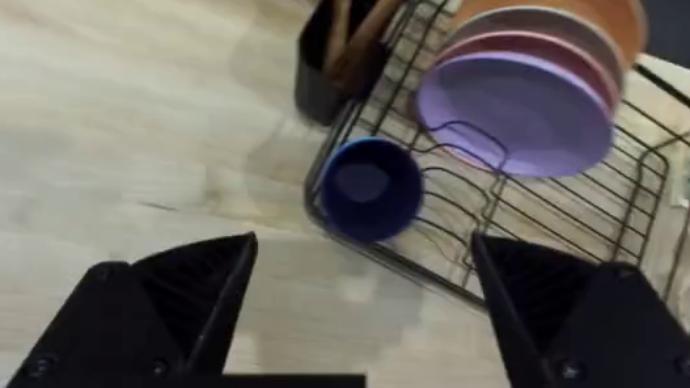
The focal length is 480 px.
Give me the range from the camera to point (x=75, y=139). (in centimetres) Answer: Depth: 42.9 centimetres.
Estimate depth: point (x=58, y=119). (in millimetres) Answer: It's roughly 428 millimetres from the lens.
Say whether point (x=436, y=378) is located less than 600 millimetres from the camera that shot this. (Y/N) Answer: Y
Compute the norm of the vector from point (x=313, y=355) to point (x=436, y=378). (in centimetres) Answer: Just about 12.7 centimetres.
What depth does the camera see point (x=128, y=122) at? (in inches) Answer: Depth: 17.4 inches.
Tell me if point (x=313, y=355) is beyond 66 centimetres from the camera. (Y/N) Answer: N
